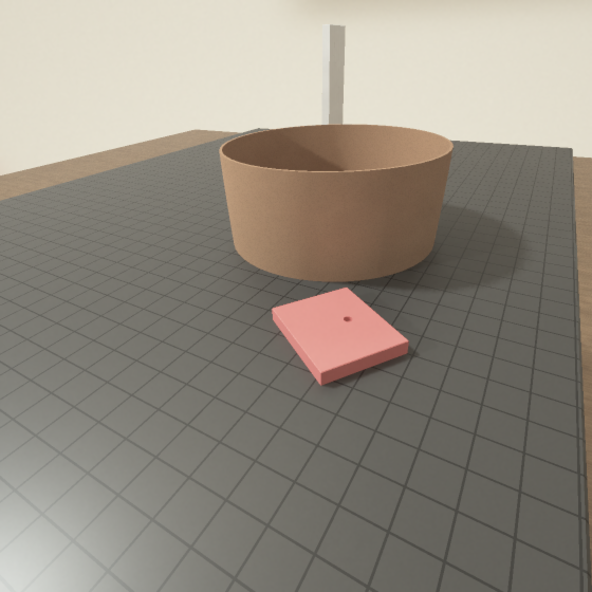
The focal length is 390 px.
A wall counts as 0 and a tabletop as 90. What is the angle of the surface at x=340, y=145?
Approximately 1 degree

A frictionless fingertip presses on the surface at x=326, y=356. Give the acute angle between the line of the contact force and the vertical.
Approximately 0 degrees

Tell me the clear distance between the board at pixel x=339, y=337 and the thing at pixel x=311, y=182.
Approximately 0.028 m

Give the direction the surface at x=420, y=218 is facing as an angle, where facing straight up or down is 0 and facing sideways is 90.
Approximately 88 degrees

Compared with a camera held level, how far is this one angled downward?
Approximately 32 degrees

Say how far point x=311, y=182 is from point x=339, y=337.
Approximately 0.127 m

